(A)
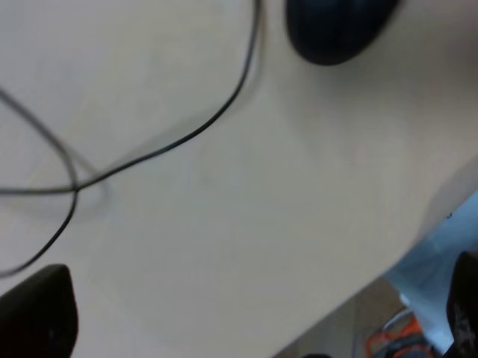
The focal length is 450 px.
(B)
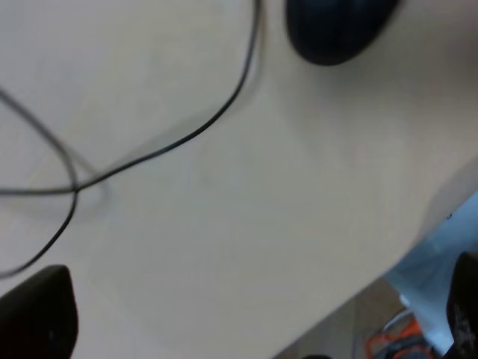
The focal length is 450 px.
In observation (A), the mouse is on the right.
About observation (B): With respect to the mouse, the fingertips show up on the left side of the frame.
